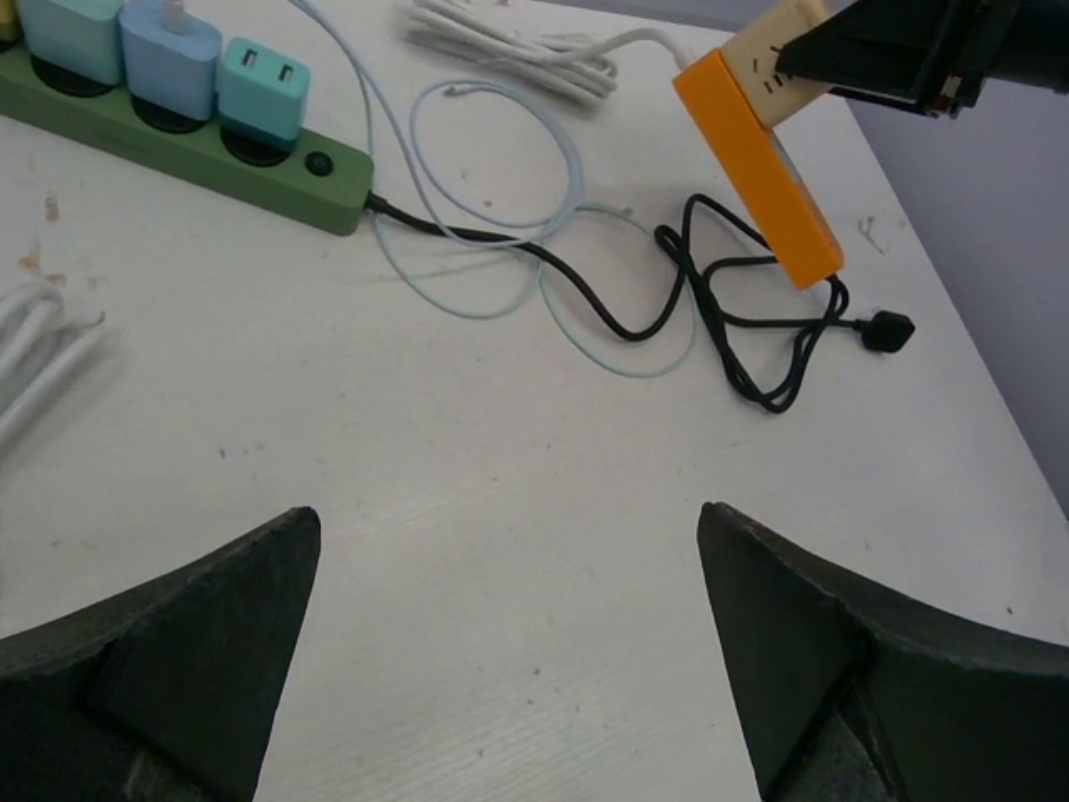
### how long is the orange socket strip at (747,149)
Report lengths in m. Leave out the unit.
0.151

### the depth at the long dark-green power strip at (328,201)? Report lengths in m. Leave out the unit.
0.375

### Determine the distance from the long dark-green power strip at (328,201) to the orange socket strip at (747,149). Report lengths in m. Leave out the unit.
0.248

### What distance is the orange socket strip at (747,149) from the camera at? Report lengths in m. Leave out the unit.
0.385

